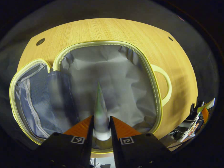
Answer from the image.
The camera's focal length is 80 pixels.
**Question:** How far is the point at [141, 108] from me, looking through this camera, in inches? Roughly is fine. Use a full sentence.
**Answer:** The range from the camera to the point at [141, 108] is 8 in.

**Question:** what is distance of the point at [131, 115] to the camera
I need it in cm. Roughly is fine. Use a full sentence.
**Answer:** In camera coordinates, the point at [131, 115] has a depth of 21 cm.

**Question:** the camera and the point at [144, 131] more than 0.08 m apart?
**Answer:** Yes.

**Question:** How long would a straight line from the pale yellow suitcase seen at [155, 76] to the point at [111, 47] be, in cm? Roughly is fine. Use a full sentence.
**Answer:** distance from the pale yellow suitcase seen at [155, 76] to the point at [111, 47] is roughly 14 cm

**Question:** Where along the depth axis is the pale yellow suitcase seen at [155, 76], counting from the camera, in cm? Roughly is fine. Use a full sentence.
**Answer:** Looking through the camera, the pale yellow suitcase seen at [155, 76] is about 17 cm away.

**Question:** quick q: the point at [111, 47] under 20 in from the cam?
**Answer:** Yes.

